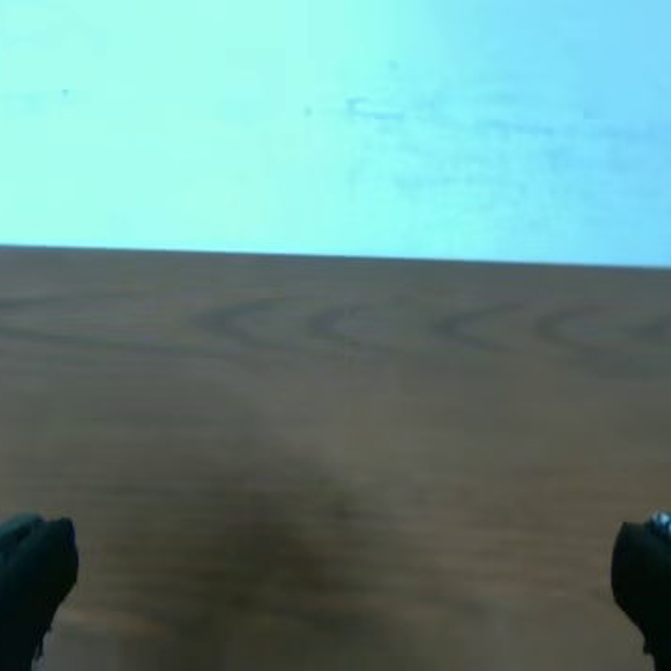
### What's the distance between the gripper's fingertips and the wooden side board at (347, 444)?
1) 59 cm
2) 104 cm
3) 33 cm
3

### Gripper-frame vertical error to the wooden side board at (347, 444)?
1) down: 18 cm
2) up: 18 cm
1

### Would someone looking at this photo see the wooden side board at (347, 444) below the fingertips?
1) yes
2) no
2

